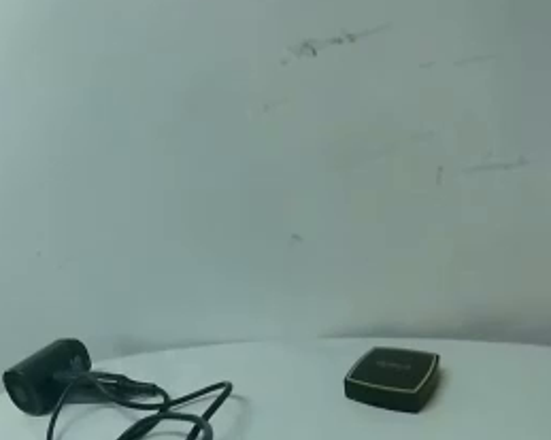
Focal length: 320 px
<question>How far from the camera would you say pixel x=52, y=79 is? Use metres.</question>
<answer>0.446 metres</answer>
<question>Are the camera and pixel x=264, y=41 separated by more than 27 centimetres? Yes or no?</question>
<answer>yes</answer>
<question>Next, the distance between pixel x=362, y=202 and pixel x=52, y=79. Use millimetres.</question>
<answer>488 millimetres</answer>
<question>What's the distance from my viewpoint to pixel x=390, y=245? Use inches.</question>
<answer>12.9 inches</answer>
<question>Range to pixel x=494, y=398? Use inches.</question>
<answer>7.1 inches</answer>
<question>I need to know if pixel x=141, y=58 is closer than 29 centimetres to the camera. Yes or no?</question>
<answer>no</answer>
